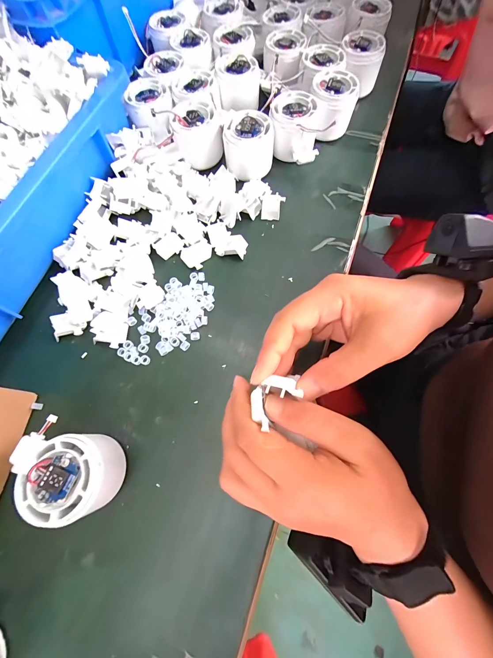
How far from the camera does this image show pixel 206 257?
0.30 m

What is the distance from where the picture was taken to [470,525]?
0.732 ft

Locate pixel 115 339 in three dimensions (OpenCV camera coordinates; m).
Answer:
(-0.130, 0.010, 0.271)

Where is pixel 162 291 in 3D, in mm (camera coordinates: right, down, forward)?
(-89, -39, 288)

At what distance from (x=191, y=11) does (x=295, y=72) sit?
0.18 meters

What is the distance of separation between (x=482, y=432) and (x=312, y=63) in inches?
17.91

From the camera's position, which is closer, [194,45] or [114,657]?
[114,657]

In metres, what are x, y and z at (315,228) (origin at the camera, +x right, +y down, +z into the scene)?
(0.080, -0.116, 0.317)

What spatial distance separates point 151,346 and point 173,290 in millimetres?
63

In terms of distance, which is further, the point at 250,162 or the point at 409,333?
the point at 250,162

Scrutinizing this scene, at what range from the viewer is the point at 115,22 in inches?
14.30

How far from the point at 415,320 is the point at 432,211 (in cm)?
61.0

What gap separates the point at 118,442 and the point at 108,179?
28.1 cm

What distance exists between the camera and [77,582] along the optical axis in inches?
8.32

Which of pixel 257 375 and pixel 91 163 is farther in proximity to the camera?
pixel 91 163

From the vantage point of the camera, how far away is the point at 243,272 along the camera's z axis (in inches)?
11.74

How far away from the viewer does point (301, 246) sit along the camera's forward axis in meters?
0.31

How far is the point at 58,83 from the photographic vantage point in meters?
0.27

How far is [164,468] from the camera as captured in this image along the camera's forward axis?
0.24 m

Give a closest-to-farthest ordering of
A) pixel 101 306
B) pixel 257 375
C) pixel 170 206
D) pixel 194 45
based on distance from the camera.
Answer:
pixel 257 375
pixel 101 306
pixel 170 206
pixel 194 45

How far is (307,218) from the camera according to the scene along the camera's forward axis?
12.62 inches

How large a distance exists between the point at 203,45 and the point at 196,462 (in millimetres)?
511

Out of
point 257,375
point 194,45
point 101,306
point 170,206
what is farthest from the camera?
point 194,45
